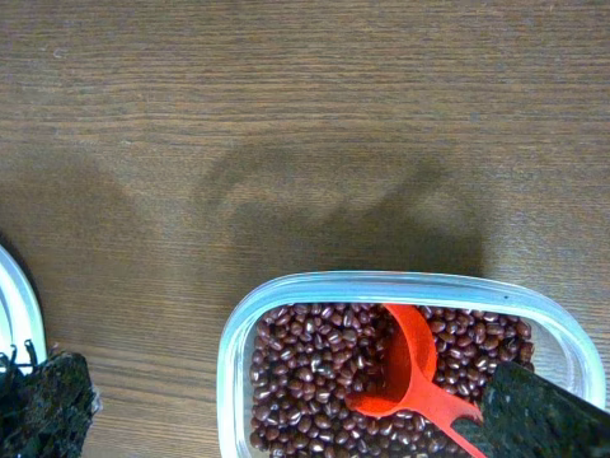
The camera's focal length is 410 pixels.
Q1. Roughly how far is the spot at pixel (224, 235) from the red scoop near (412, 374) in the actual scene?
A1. The vector from the spot at pixel (224, 235) to the red scoop near (412, 374) has a length of 132 millimeters.

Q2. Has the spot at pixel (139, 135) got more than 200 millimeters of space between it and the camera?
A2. yes

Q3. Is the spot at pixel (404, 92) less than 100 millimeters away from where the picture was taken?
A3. no

